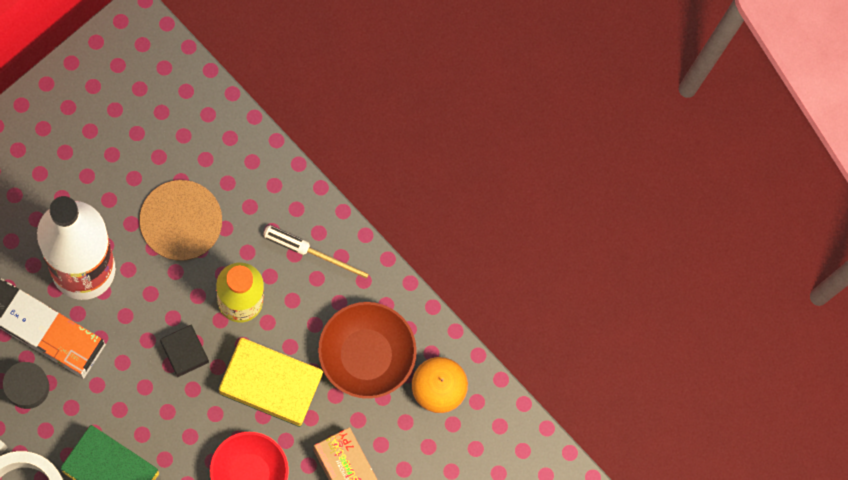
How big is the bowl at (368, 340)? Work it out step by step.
Physical size ≈ 11.4 cm
Edges: (368, 302), (368, 398)
Size in the image = 398 − 302 = 96 px
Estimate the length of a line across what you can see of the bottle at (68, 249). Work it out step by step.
Physical size ≈ 7.3 cm
Edges: (45, 259), (106, 235)
Size in the image = √((106 − 45)² + (259 − 235)²) = 66 px
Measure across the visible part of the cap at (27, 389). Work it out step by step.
Physical size ≈ 5.5 cm
Edges: (15, 364), (36, 406)
Size in the image = √((36 − 15)² + (406 − 364)²) = 47 px
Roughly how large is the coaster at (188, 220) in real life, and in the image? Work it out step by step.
Physical size ≈ 9.7 cm
Edges: (140, 220), (221, 220)
Size in the image = 221 − 140 = 81 px
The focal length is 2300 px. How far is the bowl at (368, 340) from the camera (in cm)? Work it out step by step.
Distance = focal length × physical size / size in the image = 2300 × 11.4 / 96 = 273.1 cm
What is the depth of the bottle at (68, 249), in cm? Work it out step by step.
Distance = focal length × physical size / size in the image = 2300 × 7.3 / 66 = 254.4 cm
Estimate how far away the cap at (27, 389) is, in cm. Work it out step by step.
Distance = focal length × physical size / size in the image = 2300 × 5.5 / 47 = 269.1 cm
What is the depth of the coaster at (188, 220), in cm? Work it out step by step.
Distance = focal length × physical size / size in the image = 2300 × 9.7 / 81 = 275.4 cm
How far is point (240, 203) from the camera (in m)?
2.773
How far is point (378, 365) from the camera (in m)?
2.737
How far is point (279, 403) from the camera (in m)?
2.686
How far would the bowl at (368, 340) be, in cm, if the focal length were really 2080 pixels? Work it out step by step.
Distance = focal length × physical size / size in the image = 2080 × 11.4 / 96 = 247.0 cm
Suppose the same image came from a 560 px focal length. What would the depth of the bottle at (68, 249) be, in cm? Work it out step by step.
Distance = focal length × physical size / size in the image = 560 × 7.3 / 66 = 61.9 cm
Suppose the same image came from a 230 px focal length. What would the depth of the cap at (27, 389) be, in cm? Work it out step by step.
Distance = focal length × physical size / size in the image = 230 × 5.5 / 47 = 26.9 cm
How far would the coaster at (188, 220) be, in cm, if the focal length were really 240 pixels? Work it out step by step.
Distance = focal length × physical size / size in the image = 240 × 9.7 / 81 = 28.7 cm
